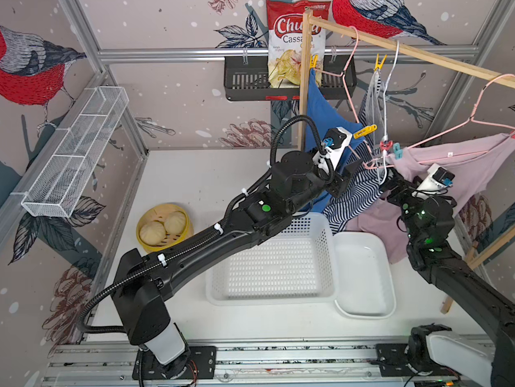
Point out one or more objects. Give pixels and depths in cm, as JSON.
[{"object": "white wire mesh shelf", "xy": [54, 192], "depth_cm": 70.8}, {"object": "white plastic tray", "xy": [361, 284], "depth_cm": 87.9}]
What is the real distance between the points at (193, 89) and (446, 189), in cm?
86.1
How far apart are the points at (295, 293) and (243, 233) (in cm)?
45.1
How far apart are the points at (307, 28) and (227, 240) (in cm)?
51.9
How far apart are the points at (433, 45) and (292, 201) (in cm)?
78.3
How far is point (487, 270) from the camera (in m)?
0.951
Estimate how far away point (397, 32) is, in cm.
93.2
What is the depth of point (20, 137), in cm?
69.4
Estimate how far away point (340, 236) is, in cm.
90.7
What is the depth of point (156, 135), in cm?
123.0
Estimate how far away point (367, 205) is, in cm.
83.4
